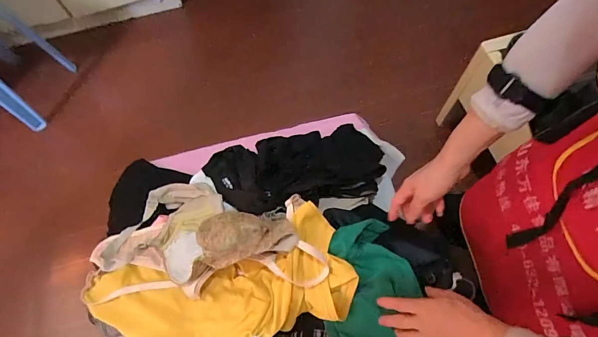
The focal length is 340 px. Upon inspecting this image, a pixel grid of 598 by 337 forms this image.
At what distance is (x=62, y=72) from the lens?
4.981ft

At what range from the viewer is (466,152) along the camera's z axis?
42.4 cm

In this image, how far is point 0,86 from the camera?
120.5cm

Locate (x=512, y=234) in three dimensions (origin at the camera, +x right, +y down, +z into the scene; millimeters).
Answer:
(367, 113, 593)

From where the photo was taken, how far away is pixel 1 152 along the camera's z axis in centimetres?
130.3

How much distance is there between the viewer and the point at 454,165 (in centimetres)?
43.6

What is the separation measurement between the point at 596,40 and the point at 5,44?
1857 millimetres

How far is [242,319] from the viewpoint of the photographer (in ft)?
1.79

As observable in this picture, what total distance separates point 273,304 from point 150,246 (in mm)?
246

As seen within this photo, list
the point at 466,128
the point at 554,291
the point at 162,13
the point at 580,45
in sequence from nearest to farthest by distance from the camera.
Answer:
the point at 580,45 < the point at 466,128 < the point at 554,291 < the point at 162,13

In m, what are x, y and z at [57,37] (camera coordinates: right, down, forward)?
(-1.077, -0.583, 1.535)

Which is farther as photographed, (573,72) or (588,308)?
(588,308)

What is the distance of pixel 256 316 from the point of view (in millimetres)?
539

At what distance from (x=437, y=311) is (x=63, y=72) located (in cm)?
173.6

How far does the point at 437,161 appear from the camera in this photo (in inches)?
17.66

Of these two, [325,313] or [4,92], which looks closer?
[325,313]

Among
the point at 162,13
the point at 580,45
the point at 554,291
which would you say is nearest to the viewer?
the point at 580,45

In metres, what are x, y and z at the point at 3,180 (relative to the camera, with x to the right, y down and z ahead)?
(-1.085, 0.043, 1.265)

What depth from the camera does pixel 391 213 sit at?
532mm

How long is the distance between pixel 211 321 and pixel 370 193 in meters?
0.36

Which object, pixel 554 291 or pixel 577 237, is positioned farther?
pixel 554 291

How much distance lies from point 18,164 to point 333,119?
1.23 m

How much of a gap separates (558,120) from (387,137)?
0.93 meters
